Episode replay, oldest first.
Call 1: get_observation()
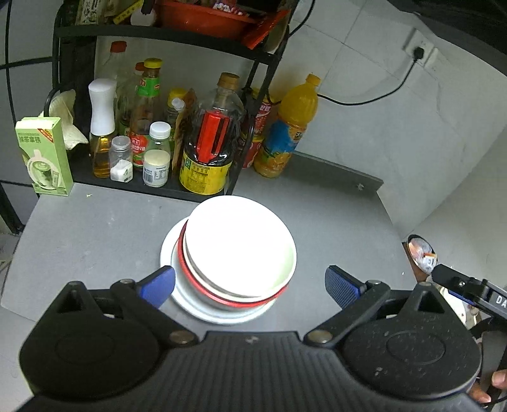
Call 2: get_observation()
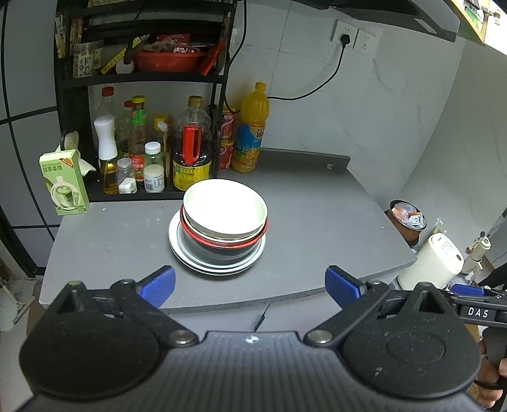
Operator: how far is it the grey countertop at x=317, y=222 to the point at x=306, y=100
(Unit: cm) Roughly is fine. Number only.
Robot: 40
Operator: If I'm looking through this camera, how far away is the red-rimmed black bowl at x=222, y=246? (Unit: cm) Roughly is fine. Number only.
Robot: 38
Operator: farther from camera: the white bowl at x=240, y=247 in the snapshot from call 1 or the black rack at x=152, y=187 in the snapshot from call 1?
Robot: black rack
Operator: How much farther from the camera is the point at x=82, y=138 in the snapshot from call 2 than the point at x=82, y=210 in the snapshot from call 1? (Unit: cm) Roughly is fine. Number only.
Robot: 17
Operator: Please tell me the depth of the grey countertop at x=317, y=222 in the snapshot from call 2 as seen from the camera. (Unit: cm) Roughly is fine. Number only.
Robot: 63
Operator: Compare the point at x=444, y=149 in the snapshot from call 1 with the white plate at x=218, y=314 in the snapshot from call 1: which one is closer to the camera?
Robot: white plate at x=218, y=314 in the snapshot from call 1
